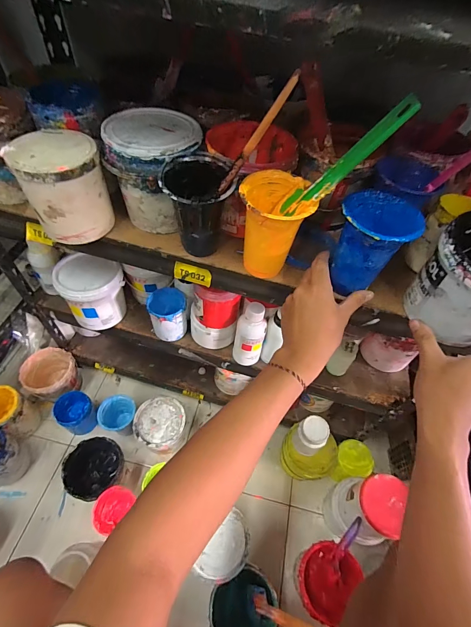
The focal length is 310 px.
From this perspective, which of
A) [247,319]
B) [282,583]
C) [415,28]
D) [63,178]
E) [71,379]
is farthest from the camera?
[71,379]

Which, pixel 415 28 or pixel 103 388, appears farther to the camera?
pixel 103 388

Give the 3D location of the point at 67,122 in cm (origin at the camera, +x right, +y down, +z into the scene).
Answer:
(-22.0, -25.0, 40.1)

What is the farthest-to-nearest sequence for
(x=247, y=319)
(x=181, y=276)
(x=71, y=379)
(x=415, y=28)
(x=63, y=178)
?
(x=71, y=379) → (x=247, y=319) → (x=181, y=276) → (x=63, y=178) → (x=415, y=28)

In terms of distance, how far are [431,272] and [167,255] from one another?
13.51 inches

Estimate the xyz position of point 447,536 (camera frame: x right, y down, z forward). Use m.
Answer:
(0.206, 0.217, 0.297)

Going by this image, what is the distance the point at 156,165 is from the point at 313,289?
24.1 cm

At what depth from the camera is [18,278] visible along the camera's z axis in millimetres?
640

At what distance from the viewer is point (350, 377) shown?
0.645 metres

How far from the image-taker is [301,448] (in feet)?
2.375

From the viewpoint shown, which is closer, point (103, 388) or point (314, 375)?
point (314, 375)

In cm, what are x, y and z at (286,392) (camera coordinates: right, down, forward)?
(5.6, 8.7, 33.5)

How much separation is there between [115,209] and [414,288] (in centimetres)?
44.5

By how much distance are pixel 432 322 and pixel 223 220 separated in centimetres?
30.5

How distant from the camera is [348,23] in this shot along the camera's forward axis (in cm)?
21.4

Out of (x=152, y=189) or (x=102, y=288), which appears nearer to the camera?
(x=152, y=189)

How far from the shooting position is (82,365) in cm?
91.8

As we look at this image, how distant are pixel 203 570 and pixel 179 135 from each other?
737mm

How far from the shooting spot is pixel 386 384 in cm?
63.7

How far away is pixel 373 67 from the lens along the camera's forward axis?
58.6 centimetres

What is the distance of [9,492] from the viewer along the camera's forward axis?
28.70 inches

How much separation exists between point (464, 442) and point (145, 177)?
0.474m

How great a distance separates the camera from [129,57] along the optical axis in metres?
0.548
